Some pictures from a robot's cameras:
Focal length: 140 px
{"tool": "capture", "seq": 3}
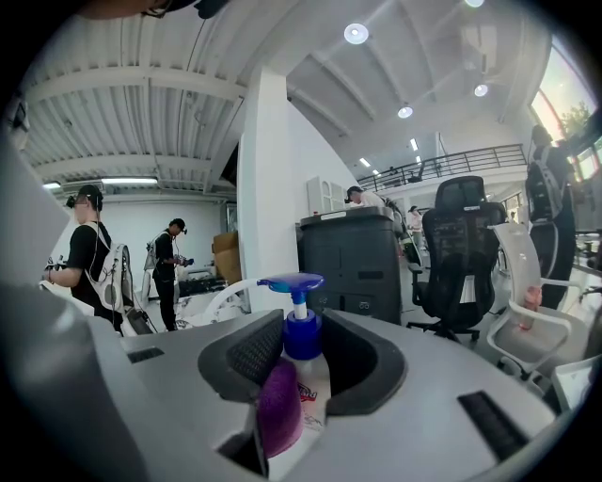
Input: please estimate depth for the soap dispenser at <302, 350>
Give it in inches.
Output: I'd estimate 3.5 inches.
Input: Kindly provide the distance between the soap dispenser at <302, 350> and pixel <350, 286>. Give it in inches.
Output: Just about 25.7 inches.
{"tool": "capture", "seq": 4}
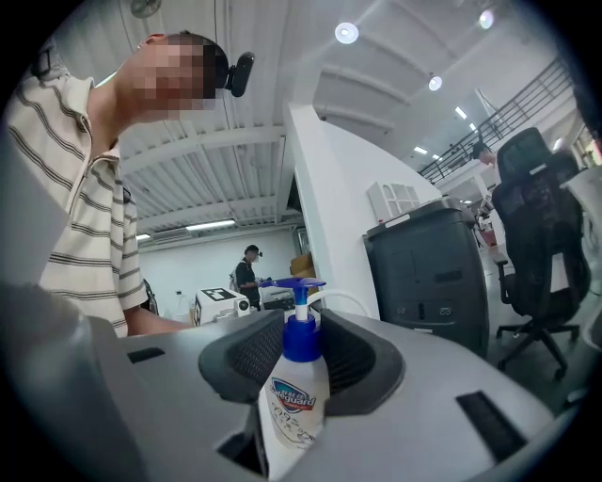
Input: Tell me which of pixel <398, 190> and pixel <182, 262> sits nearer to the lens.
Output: Pixel <398, 190> is nearer.
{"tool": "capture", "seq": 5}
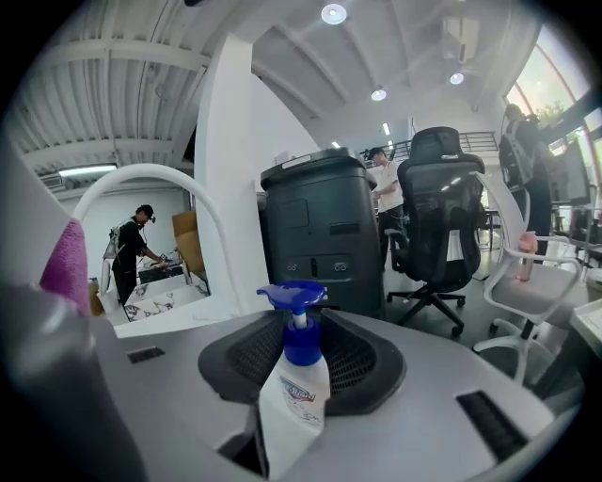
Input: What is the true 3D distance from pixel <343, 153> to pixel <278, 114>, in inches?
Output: Looks like 96.5 inches.
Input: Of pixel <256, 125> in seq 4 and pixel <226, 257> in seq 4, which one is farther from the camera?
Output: That's pixel <226, 257> in seq 4.
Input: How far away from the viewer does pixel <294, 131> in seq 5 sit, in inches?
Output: I'd estimate 90.5 inches.
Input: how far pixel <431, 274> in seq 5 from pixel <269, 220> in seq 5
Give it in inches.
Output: roughly 35.6 inches
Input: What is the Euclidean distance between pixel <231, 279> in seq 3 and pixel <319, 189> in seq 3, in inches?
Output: 67.8 inches
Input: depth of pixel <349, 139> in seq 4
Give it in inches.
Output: Close to 91.3 inches.
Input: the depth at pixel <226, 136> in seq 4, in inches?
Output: Close to 51.8 inches.
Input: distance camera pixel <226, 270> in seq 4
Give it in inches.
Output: 143.0 inches or so.
